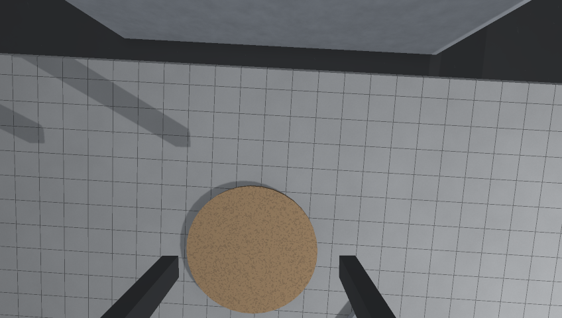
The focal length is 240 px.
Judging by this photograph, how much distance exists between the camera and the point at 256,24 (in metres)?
0.762

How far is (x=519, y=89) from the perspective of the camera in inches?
7.11

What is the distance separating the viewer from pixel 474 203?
0.615ft

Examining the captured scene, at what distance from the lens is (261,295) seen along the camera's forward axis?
19.2cm

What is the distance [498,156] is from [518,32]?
1127 millimetres

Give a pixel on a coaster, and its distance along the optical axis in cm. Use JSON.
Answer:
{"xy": [252, 249], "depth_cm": 18.9}

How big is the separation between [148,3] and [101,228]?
0.721 metres

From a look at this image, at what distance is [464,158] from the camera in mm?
185

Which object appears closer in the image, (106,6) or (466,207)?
(466,207)

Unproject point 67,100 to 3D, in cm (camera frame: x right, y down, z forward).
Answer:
(-16.4, -4.5, 18.7)

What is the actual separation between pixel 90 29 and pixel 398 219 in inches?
48.76

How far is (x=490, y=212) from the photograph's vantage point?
18.8 cm

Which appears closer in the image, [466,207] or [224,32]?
[466,207]

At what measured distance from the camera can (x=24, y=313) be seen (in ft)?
0.657

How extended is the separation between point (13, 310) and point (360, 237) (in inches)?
11.45

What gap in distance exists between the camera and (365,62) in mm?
925

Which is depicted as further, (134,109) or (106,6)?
(106,6)

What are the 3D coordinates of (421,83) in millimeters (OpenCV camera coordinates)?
(106, -56, 181)
